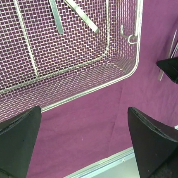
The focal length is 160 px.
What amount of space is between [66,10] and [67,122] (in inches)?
8.72

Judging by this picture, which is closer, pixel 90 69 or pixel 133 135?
pixel 133 135

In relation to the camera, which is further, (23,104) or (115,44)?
(115,44)

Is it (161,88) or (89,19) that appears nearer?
(89,19)

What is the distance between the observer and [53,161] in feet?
1.263

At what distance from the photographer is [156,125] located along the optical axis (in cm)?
9.6

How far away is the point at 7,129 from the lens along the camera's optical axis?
0.092 metres

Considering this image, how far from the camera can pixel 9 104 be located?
24.7 cm

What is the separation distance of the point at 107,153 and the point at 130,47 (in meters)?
0.344

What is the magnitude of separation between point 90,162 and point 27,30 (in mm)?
389

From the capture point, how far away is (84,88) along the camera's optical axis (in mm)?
272

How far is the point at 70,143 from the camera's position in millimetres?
392

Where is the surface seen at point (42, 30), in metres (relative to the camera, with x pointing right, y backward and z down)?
(-0.071, -0.250, -0.090)

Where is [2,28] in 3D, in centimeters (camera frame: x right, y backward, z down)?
(-11.7, -22.1, -8.3)

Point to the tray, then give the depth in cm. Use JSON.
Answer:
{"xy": [78, 35], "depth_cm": 28.5}

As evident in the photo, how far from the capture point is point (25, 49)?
24.7 cm

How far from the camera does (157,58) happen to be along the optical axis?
43.2 centimetres

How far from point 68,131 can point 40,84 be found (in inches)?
5.54
